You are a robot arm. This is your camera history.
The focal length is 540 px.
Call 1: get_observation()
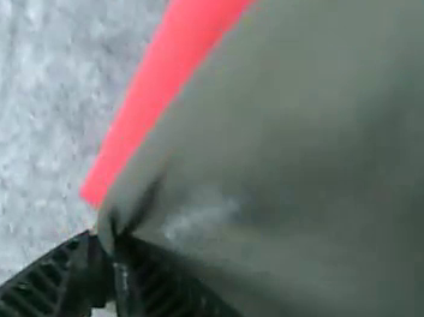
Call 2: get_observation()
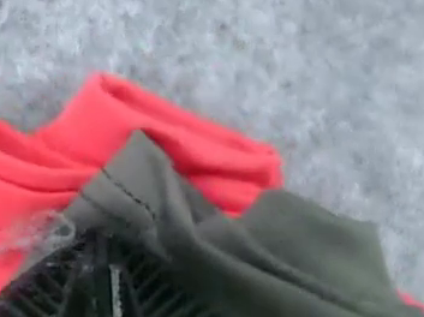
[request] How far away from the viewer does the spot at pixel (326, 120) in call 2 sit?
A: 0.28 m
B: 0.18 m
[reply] B
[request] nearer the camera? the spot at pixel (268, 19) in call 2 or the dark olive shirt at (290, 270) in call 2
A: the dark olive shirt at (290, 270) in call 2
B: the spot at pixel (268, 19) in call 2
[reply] A
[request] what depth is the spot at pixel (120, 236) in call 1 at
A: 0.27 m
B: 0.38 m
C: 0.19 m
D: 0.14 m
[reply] D
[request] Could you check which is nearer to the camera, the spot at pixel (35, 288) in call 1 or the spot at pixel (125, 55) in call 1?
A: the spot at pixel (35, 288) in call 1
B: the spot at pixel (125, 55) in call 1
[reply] A
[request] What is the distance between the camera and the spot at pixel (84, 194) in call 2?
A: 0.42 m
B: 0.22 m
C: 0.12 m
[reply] C
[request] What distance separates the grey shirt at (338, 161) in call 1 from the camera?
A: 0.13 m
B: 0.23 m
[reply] A
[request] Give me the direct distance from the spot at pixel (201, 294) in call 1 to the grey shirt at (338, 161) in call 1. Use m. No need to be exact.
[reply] 0.05 m
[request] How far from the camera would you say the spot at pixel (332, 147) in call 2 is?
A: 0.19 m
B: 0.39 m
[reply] A
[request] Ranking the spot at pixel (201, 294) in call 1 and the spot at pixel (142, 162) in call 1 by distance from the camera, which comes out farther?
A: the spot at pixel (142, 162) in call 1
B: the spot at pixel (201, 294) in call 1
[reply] A
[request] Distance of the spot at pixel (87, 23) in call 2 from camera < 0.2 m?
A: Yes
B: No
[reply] A
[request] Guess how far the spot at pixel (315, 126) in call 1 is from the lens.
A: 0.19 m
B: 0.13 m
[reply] B
